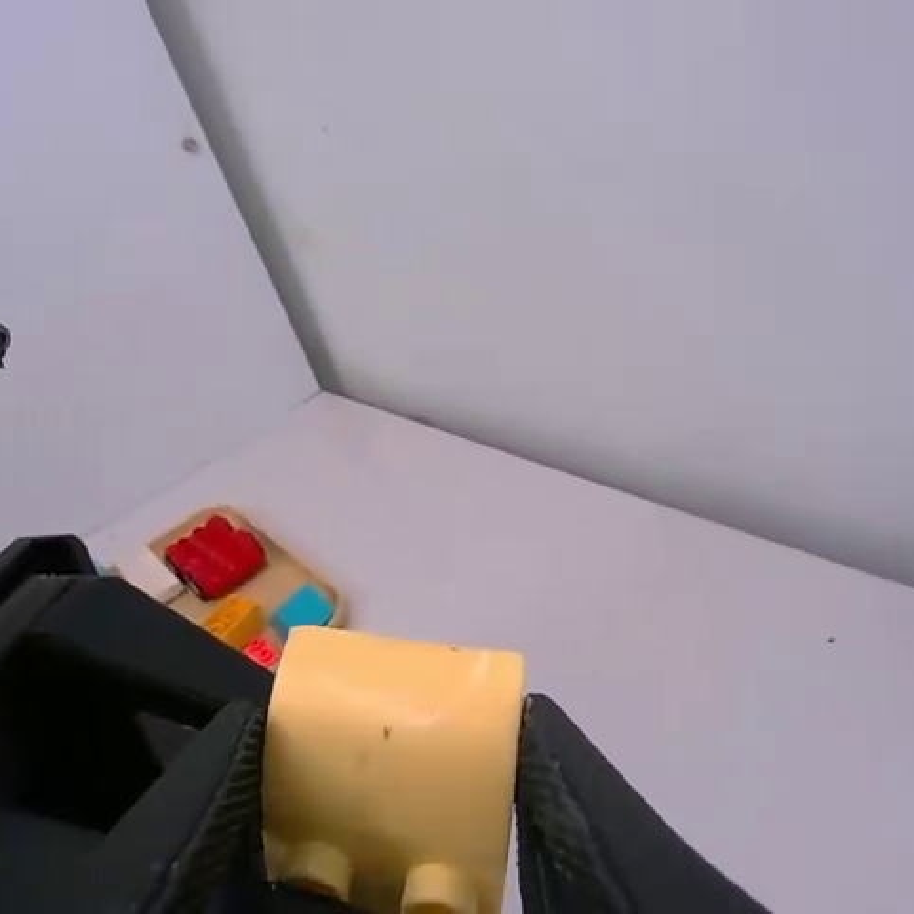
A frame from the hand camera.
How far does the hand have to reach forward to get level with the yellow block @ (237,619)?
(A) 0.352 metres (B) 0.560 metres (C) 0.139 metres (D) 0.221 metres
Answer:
A
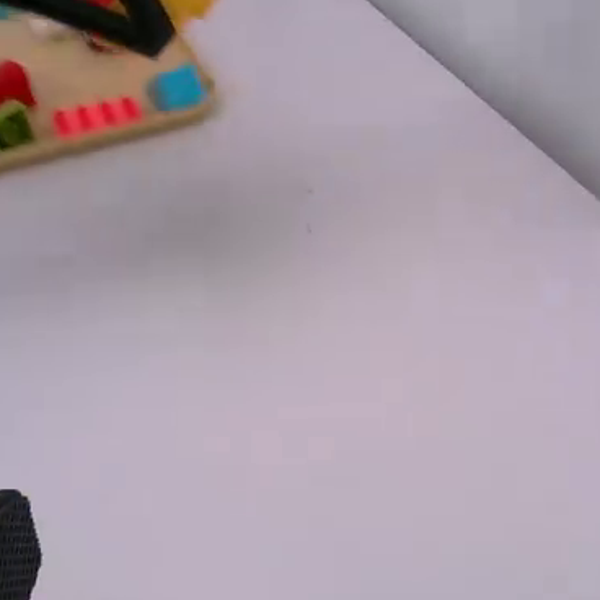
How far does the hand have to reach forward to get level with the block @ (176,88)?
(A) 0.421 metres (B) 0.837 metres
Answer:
A
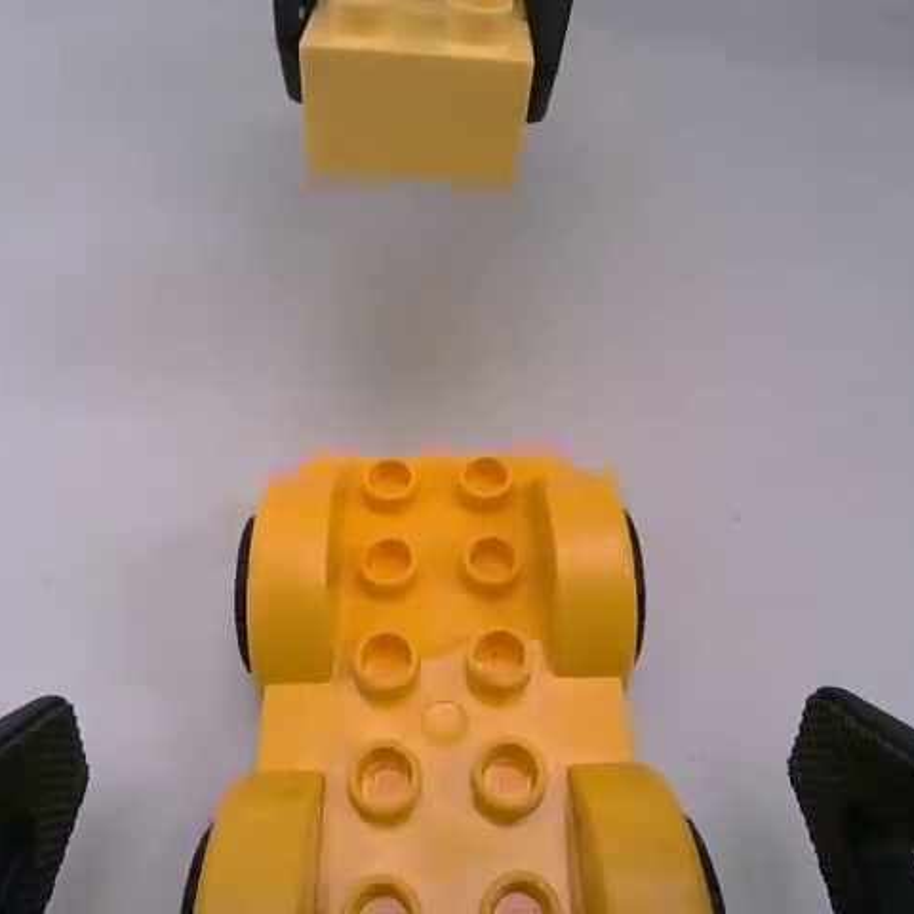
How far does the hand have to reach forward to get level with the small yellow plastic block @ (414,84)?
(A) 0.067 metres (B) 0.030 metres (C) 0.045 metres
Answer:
C
